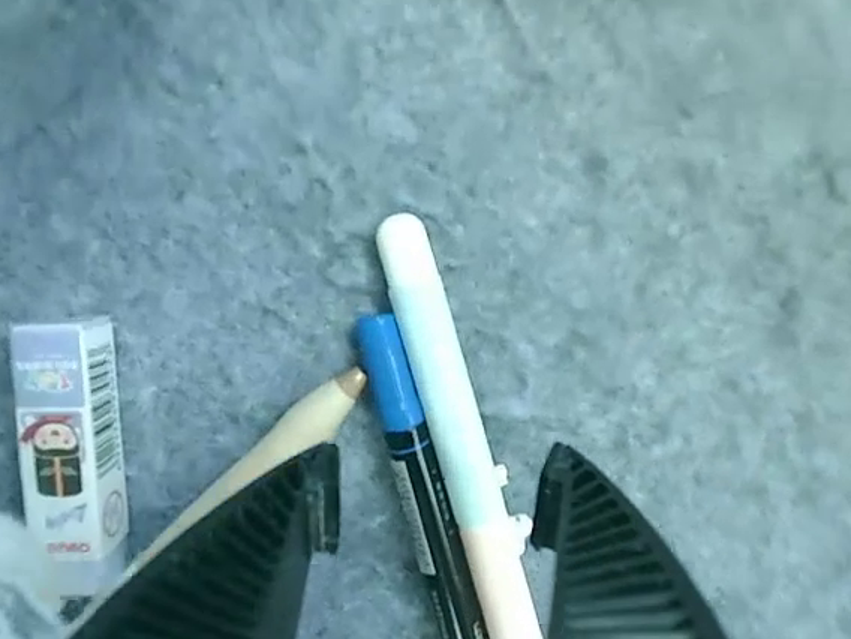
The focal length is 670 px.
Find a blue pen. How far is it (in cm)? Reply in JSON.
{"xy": [390, 389], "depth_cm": 15.1}
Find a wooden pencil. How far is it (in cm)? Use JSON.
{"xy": [298, 428], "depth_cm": 15.3}
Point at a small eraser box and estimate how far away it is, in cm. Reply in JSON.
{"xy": [66, 434], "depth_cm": 14.3}
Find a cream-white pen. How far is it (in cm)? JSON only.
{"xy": [435, 344], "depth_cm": 14.9}
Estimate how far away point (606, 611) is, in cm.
8.5
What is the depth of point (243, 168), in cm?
15.1
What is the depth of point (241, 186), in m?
0.151
